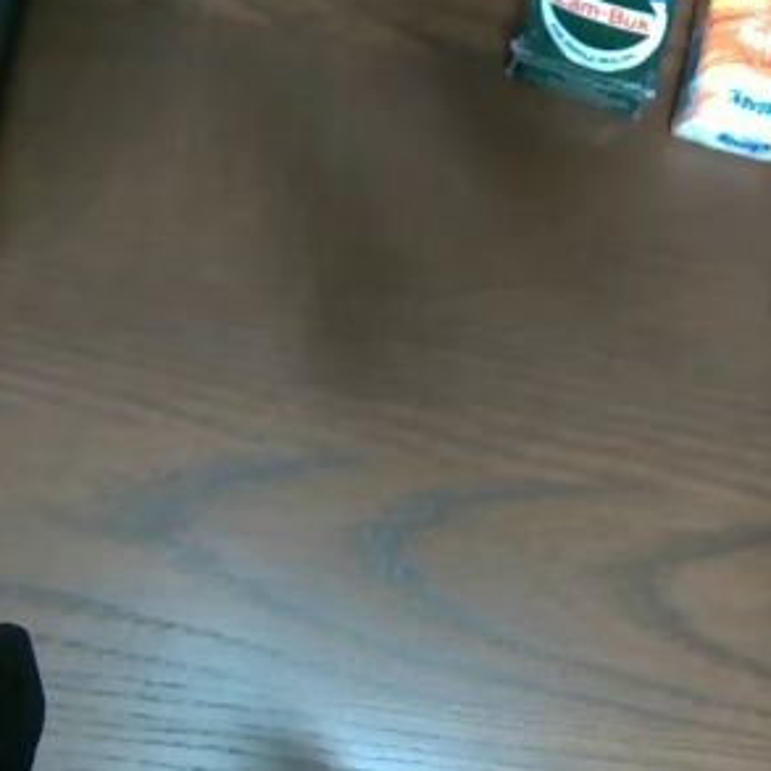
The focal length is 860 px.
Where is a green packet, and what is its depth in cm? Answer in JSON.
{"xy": [588, 48], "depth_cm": 36.0}
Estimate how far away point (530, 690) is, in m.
0.347
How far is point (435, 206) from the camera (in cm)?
36.8
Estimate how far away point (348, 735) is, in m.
0.336
